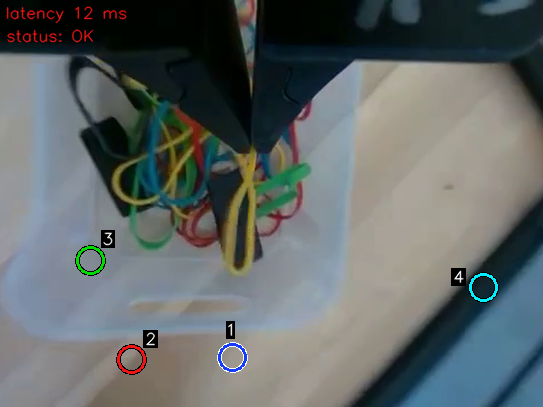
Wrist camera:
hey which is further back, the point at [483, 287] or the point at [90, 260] The point at [483, 287]
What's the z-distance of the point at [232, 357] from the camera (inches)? 10 inches
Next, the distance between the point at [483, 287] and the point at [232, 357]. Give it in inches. 8 inches
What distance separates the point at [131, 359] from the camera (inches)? 10 inches
